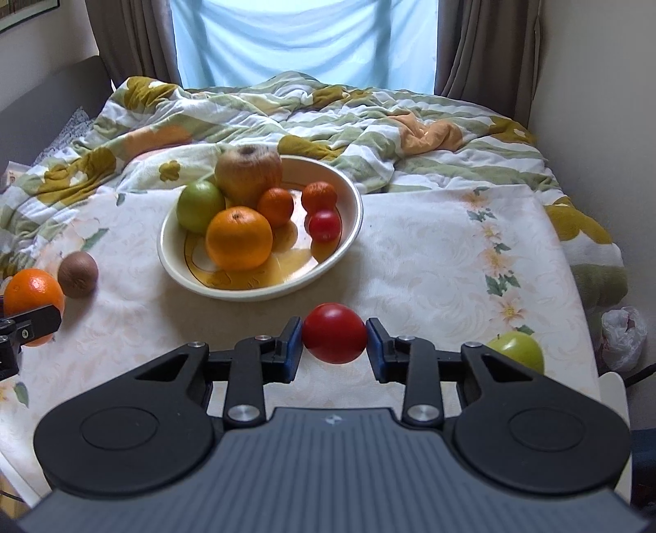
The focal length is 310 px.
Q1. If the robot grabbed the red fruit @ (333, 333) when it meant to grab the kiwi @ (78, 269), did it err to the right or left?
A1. Right.

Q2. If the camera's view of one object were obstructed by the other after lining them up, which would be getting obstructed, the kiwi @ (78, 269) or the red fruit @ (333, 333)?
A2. The kiwi.

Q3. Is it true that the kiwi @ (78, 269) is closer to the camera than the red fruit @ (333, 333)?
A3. No.

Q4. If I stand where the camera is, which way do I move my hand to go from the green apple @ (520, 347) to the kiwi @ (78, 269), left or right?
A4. Left.

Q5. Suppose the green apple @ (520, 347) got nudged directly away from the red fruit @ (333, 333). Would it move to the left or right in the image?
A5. Right.

